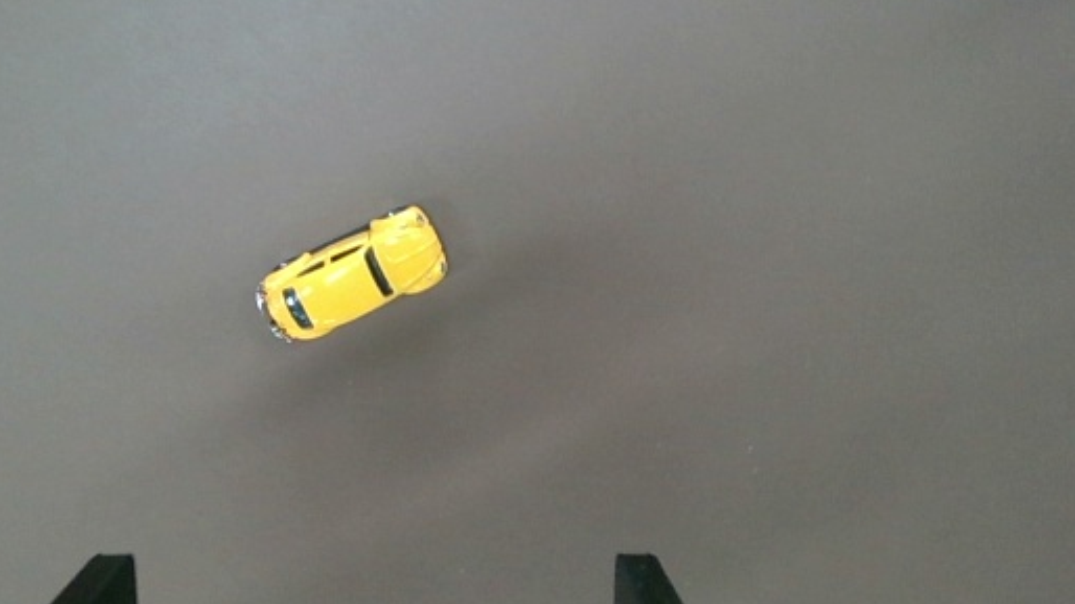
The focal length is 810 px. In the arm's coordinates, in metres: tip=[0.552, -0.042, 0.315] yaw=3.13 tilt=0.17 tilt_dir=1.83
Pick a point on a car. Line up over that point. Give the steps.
Car: at (352, 274)
Spot straight below the gripper: (384, 240)
Offset right in the picture: about -0.018 m
Offset up in the picture: about -0.016 m
Picture right, in the arm's axes = (cos(yaw), sin(yaw)) = (cos(3.13), sin(3.13)) = (-1.000, 0.012)
Picture up, in the arm's axes = (-sin(yaw), cos(yaw)) = (-0.012, -1.000)
Move = offset right * picture right + offset up * picture up = -0.018 * (-1.000, 0.012) + (-0.016) * (-0.012, -1.000) = (0.018, 0.016) m
Target = tip + move = (0.552, -0.042) + (0.018, 0.016) = (0.570, -0.026) m
Distance to move = sqrt(0.018^2 + 0.016^2) = 0.024 m
Lined up already (within 0.02 m)? 0.024 >= 0.02, so no
